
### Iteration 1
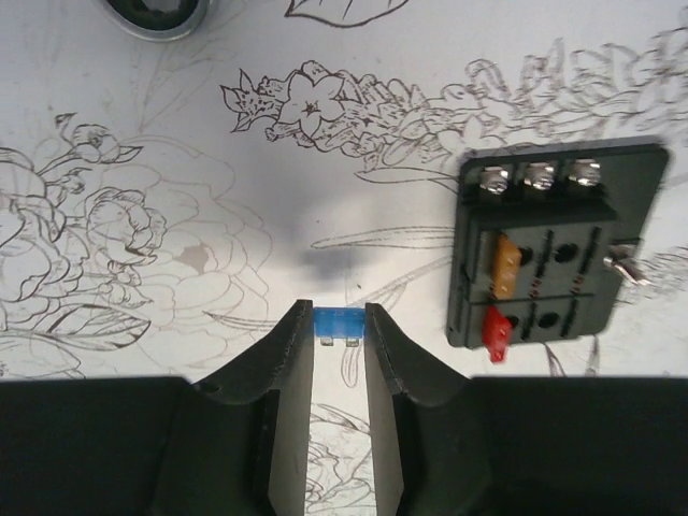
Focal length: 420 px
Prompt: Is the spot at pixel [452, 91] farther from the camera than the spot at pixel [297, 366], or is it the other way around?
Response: the spot at pixel [452, 91]


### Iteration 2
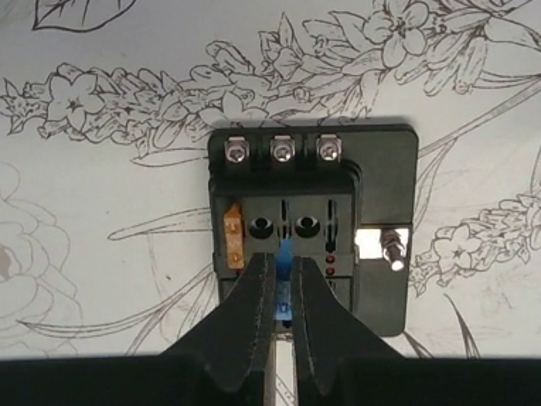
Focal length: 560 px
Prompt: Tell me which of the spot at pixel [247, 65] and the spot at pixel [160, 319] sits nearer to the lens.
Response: the spot at pixel [247, 65]

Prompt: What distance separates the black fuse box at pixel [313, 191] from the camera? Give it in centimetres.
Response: 17.4 centimeters

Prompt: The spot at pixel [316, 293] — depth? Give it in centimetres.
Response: 11.0 centimeters


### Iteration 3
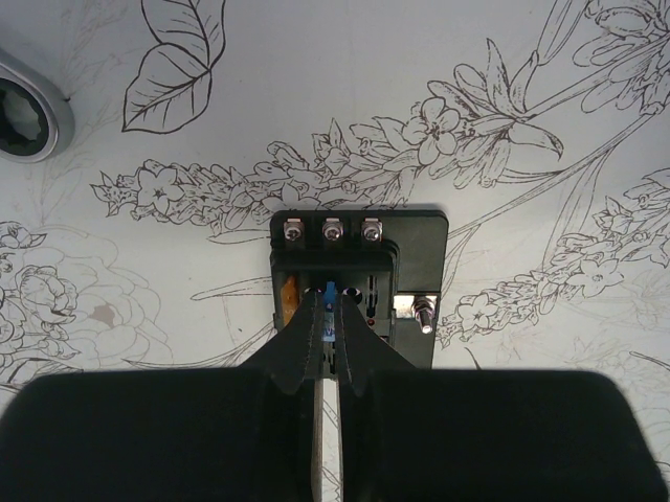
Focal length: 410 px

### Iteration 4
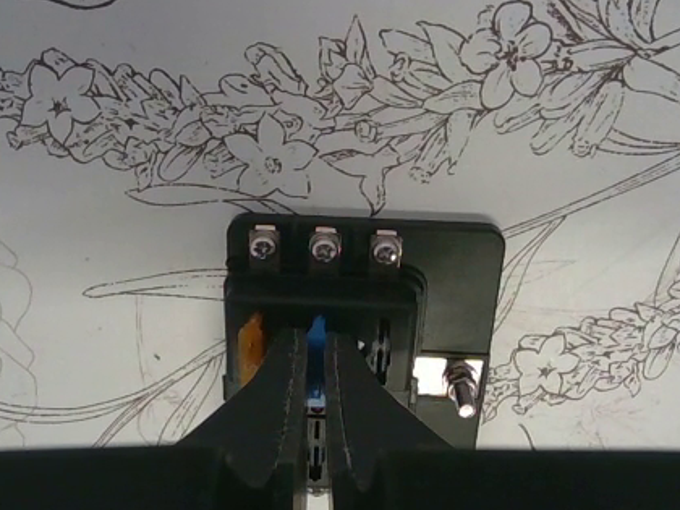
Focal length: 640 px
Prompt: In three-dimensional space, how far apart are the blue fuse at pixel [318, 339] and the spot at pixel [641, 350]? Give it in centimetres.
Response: 9.6 centimeters

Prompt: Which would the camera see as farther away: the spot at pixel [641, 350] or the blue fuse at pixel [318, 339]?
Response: the spot at pixel [641, 350]

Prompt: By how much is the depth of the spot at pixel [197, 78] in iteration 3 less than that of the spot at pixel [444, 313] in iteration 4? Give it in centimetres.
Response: 2.5 centimeters

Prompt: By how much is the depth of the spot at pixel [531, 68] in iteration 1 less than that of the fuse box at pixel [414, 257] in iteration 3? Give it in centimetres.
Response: 4.1 centimeters

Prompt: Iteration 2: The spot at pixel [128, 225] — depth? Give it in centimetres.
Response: 20.5 centimeters

